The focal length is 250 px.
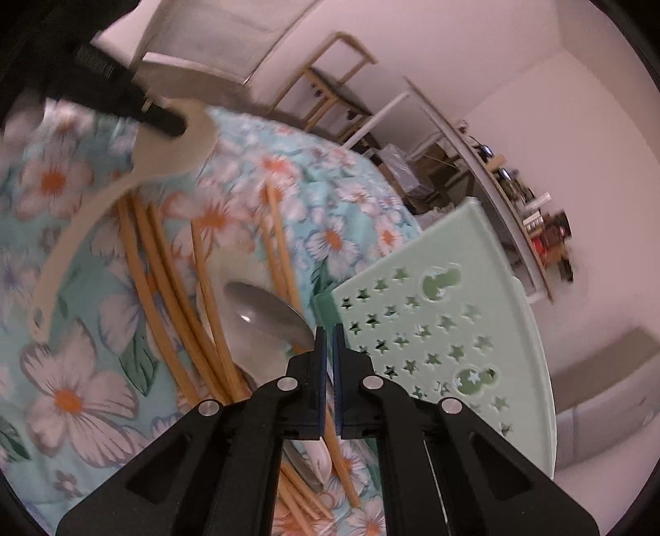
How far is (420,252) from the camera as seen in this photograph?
139 millimetres

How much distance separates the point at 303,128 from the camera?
1511mm

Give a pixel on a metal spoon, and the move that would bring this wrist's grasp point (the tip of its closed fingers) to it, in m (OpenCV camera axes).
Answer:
(264, 318), offset (-0.037, -0.011, 0.012)

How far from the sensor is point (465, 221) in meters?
0.12

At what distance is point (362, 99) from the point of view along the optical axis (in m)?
1.54

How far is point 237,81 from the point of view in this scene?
128.2cm

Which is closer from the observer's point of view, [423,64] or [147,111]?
[147,111]

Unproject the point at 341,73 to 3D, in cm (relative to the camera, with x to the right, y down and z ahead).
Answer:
(9.6, -129.5, 127.7)

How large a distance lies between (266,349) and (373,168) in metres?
0.42

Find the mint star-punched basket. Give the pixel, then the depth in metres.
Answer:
(433, 330), 0.133 metres

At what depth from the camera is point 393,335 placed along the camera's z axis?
0.15 m

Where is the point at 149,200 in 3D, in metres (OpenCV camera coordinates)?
(-0.115, -0.047, 0.131)

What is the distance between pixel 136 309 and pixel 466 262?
0.573ft

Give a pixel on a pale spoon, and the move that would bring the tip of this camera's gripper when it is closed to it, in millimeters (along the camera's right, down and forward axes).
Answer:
(248, 264), offset (-54, -42, 36)

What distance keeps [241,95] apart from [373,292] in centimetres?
162.3

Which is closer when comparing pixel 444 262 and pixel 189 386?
pixel 189 386

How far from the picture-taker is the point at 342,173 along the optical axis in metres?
0.32

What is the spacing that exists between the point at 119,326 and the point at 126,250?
0.04 meters

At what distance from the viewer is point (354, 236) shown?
25.6 cm

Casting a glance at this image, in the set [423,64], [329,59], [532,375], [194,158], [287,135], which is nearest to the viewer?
[532,375]
